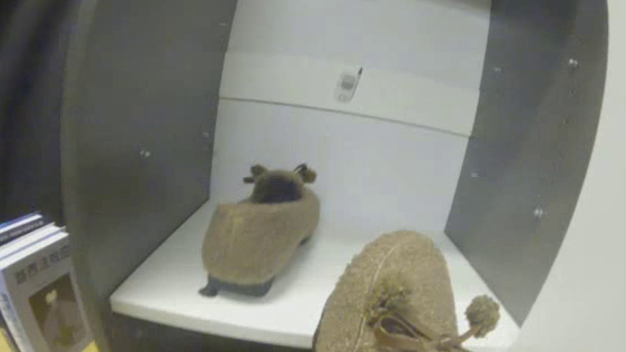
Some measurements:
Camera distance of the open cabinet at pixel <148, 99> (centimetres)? The camera is 27.8 centimetres from the open cabinet at pixel <148, 99>.
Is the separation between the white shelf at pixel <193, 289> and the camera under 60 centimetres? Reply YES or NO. YES
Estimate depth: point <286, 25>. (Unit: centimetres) Depth: 46.2 centimetres.
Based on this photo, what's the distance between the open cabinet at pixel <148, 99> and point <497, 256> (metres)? approx 0.370 metres
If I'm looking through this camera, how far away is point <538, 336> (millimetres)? Somewhere near 211 millimetres.
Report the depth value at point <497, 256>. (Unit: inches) 13.1 inches.
